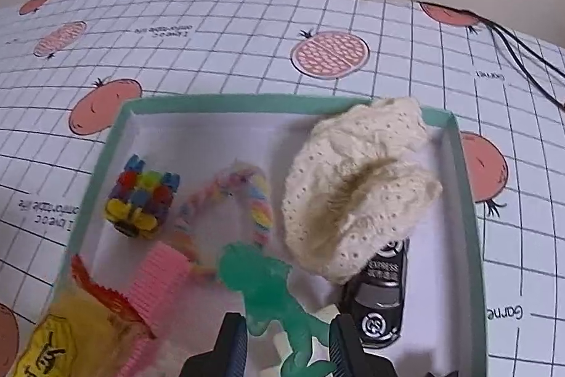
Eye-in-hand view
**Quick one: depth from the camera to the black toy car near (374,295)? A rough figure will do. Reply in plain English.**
In camera coordinates, the black toy car near (374,295) has a depth of 177 mm.

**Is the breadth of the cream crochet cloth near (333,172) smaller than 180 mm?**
yes

